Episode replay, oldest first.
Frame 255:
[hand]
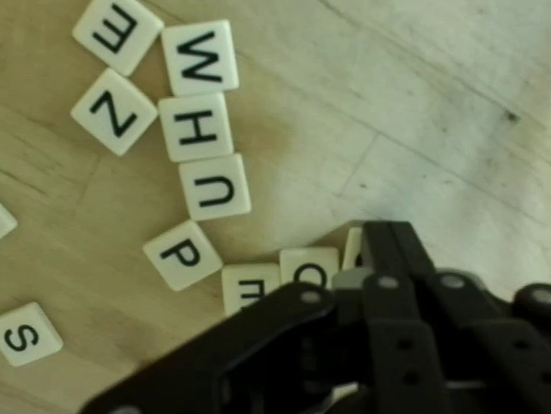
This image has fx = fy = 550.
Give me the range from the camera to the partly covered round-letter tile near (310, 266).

17.9 cm

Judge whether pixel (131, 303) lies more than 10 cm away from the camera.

yes

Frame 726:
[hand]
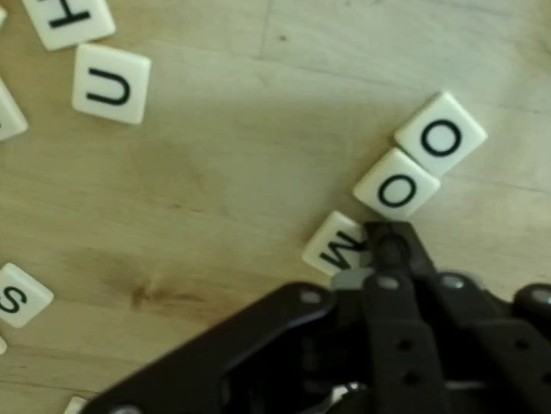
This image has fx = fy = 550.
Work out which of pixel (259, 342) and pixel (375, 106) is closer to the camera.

pixel (259, 342)

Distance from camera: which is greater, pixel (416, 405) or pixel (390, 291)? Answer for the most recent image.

pixel (390, 291)

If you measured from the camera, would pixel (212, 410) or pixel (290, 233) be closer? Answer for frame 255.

pixel (212, 410)

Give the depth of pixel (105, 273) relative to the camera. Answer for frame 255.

18.1 cm

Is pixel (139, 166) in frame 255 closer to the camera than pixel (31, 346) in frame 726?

yes

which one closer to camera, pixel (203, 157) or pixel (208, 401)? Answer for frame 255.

pixel (208, 401)

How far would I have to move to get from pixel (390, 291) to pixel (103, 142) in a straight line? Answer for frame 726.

9.2 cm

